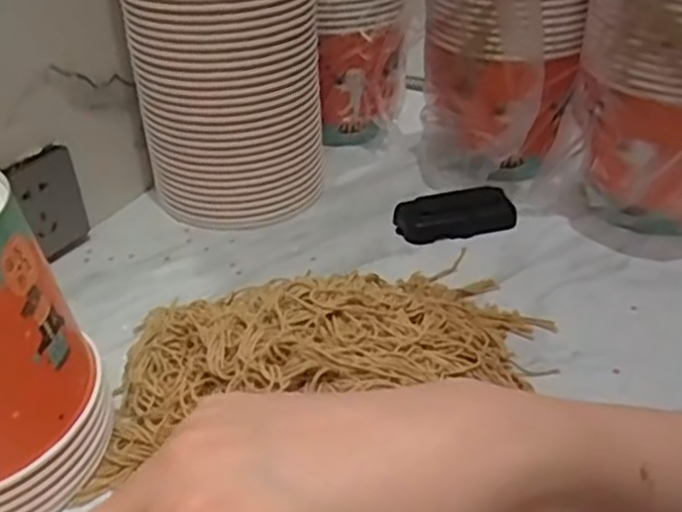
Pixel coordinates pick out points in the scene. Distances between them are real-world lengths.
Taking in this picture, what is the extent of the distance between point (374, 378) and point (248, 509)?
239mm

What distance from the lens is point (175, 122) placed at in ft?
2.196

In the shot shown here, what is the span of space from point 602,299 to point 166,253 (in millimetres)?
368

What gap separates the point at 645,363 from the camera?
1.713 ft

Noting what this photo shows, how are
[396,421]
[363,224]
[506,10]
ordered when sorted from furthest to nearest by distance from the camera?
[363,224]
[506,10]
[396,421]

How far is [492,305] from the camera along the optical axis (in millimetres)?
576

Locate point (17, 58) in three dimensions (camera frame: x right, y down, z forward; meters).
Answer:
(-0.252, -0.153, 0.579)

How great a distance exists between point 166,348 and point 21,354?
0.405 ft

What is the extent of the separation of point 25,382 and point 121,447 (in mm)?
86

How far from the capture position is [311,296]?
47.0 centimetres

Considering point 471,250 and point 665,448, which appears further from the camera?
point 471,250

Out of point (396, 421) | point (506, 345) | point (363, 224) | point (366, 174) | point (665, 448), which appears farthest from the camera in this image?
point (366, 174)

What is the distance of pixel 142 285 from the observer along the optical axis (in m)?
0.617

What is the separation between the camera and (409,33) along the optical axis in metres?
0.798

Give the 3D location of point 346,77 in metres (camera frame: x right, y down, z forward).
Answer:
(0.006, -0.183, 0.763)

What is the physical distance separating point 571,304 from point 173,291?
318 mm

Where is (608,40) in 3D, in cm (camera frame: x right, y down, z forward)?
(21.0, -17.0, 58.4)

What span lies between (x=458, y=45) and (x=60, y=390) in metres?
0.446

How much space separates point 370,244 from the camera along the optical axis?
0.655 meters

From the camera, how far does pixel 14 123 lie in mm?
587

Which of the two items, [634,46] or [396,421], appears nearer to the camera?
[396,421]

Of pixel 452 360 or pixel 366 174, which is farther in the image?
pixel 366 174

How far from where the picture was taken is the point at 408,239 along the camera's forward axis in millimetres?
658
